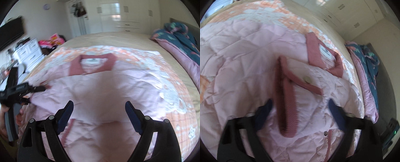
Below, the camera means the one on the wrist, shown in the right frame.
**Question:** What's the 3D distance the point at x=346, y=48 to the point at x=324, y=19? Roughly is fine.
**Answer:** Somewhere around 148 cm.

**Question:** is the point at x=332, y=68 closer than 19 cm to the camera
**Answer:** Nope

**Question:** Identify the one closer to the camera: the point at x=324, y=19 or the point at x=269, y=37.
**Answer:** The point at x=269, y=37 is closer.

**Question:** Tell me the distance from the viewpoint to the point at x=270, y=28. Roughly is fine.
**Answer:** About 18 cm from the camera.

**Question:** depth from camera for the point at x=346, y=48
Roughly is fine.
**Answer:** I'd say 104 cm.

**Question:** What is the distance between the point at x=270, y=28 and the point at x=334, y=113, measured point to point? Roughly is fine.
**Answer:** Straight line: 25 cm.

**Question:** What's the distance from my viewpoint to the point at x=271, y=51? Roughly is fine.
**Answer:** Approximately 16 cm.

